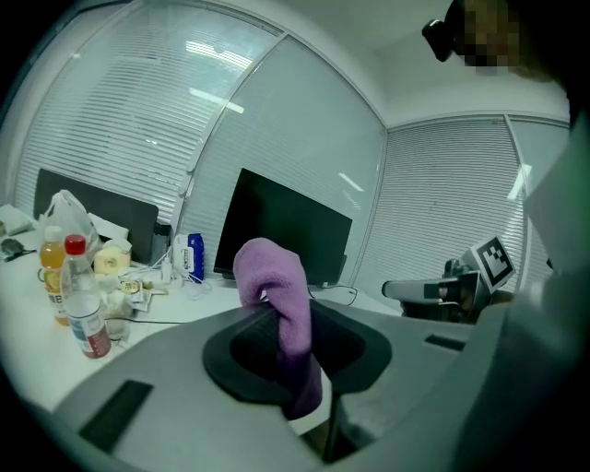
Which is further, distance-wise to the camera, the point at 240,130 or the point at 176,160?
the point at 240,130

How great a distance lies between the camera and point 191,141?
0.419m

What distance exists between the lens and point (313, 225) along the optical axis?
0.619 m

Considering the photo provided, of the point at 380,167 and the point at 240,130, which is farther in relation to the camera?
the point at 380,167

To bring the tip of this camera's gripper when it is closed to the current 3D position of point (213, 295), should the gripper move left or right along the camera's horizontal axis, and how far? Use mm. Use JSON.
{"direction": "left", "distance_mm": 313}

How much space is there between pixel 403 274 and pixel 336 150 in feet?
3.231

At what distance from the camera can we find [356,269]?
3.733 feet

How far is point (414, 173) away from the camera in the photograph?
2.917 feet

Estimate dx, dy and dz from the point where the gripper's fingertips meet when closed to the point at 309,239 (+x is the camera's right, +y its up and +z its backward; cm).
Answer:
(5.2, 2.9, -50.6)

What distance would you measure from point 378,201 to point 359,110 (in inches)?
32.31

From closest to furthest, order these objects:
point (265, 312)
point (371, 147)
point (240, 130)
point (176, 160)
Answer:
1. point (265, 312)
2. point (176, 160)
3. point (240, 130)
4. point (371, 147)

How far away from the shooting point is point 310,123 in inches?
26.89

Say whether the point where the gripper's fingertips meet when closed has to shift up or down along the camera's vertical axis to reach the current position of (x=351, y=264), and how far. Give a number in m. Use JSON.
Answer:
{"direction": "down", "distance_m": 0.201}

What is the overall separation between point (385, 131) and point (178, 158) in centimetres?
173.3

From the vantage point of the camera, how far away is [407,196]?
928 mm

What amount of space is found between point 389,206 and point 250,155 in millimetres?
1117

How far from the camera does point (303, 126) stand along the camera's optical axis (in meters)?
0.668

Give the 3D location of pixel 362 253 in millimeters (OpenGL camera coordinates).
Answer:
(582, -168, -1135)

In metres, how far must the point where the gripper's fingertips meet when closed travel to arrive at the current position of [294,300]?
0.024

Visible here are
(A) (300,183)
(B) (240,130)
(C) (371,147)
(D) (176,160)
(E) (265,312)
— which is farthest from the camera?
(C) (371,147)

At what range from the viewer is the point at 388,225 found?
3.351ft

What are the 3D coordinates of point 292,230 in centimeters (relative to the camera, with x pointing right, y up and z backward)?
(-1.3, 1.5, -56.6)

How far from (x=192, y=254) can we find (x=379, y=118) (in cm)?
181.0

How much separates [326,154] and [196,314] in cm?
98.8

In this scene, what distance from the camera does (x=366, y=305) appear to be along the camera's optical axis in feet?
2.625

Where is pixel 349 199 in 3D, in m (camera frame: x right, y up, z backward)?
(0.392, 0.249, -0.958)

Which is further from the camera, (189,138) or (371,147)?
(371,147)
